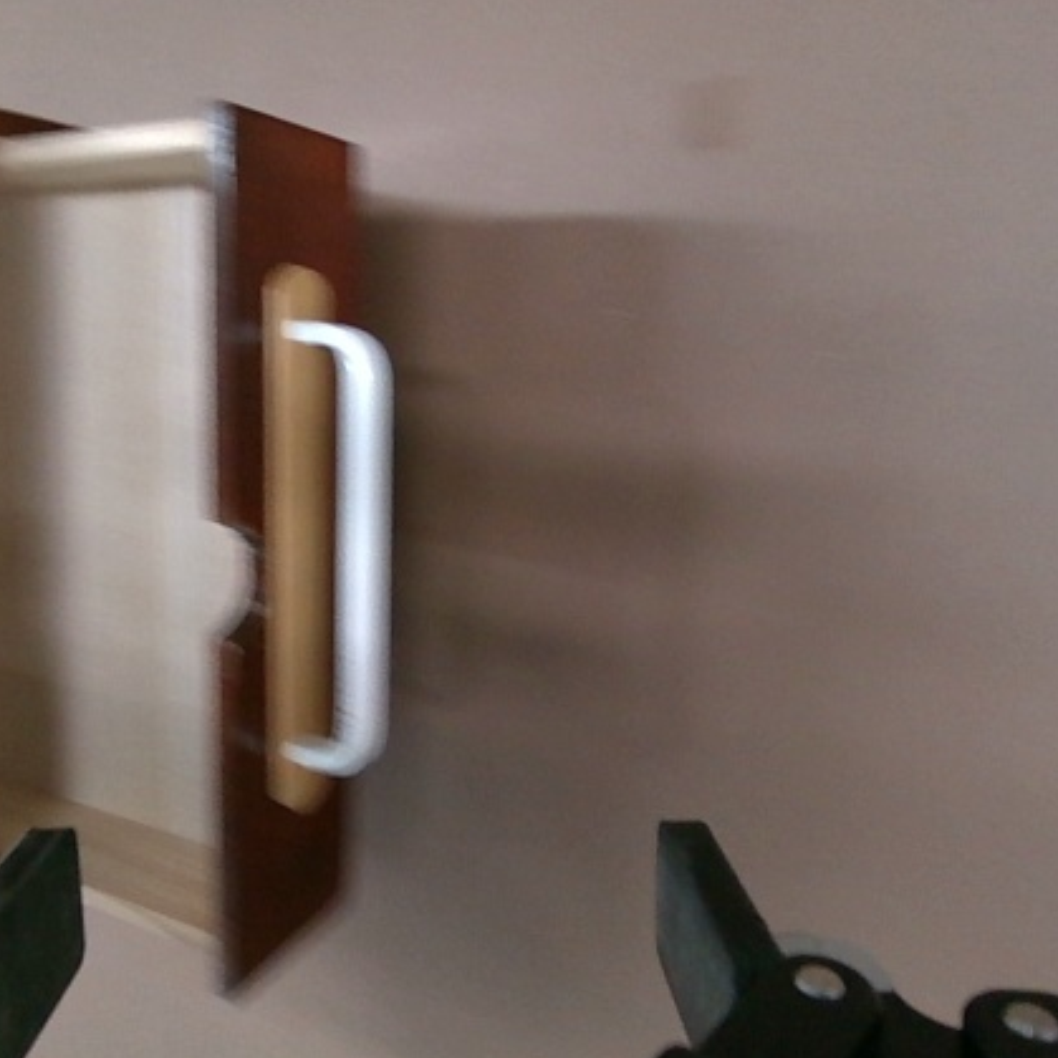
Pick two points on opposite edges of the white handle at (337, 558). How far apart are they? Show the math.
Actual span ~ 18.2 cm
Edges: (337, 776), (339, 327)
Apparent span = sqrt((339 - 337)**2 + (776 - 327)**2) = 449 px
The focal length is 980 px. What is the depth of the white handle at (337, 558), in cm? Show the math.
Distance = focal length * actual span / apparent span = 980 * 18.2 / 449 = 39.7 cm
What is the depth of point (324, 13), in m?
0.502
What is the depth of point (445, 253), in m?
0.487
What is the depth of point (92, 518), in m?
0.456
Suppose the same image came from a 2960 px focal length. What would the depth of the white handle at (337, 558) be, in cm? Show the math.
Distance = focal length * actual span / apparent span = 2960 * 18.2 / 449 = 120.0 cm
